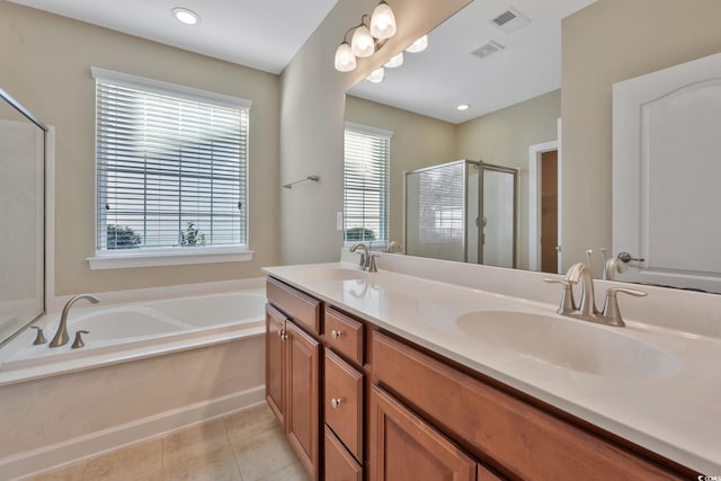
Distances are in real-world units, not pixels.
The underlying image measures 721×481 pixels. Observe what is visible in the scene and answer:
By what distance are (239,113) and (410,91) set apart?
6.57ft

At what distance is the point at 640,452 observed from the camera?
387mm

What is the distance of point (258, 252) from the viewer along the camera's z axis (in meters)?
3.01

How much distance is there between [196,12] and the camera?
2.12 metres

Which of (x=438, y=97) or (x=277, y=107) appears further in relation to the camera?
(x=277, y=107)

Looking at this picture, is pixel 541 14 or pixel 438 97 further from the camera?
pixel 438 97

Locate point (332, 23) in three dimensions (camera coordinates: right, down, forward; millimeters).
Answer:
(-190, -1501, 2102)

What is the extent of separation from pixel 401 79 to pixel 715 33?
1130 millimetres

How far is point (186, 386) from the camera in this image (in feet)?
5.68

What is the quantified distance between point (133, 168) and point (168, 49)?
1045mm

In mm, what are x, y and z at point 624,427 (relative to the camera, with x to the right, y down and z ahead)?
(334, 237, 385)

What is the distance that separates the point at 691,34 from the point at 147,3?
2812 mm

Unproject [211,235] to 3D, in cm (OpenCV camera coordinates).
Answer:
(-137, -4, 279)

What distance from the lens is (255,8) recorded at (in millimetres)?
2080

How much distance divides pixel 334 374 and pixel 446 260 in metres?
0.69

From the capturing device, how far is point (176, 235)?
2.63 meters

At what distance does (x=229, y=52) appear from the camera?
262cm

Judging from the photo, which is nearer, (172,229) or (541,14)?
(541,14)

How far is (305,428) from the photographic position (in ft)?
4.11

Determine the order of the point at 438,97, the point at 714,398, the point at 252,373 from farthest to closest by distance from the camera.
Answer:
the point at 252,373 > the point at 438,97 > the point at 714,398

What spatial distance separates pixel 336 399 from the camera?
40.6 inches

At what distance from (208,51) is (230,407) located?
2785mm

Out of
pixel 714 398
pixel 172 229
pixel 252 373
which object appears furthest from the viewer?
pixel 172 229
